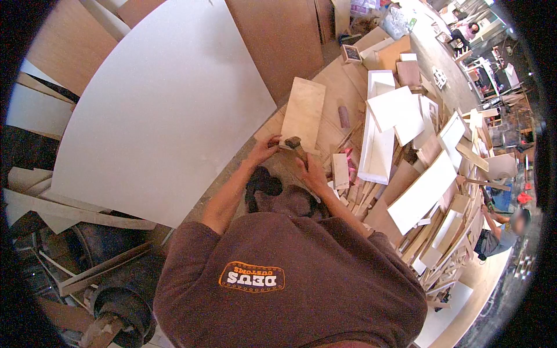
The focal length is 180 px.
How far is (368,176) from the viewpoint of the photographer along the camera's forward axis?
24.11 inches

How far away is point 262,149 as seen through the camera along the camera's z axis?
1.988ft

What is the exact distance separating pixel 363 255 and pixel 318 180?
27.7cm

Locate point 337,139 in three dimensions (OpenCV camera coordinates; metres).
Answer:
(0.268, -0.123, 0.743)

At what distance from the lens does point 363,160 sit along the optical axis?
0.635 meters

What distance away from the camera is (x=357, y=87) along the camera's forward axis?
2.454 ft

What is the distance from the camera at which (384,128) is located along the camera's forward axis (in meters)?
0.637

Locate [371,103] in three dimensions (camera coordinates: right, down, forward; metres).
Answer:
(0.396, -0.268, 0.631)

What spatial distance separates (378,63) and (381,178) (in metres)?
0.628

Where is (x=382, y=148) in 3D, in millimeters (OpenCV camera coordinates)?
(442, -78, 651)

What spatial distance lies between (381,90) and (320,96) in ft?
1.094

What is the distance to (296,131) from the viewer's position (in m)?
0.711

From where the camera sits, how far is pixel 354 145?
75.1cm

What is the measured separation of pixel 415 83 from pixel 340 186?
86.4 centimetres

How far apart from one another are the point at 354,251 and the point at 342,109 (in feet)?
2.062

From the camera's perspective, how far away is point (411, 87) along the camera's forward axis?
771 millimetres

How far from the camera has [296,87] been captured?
717mm
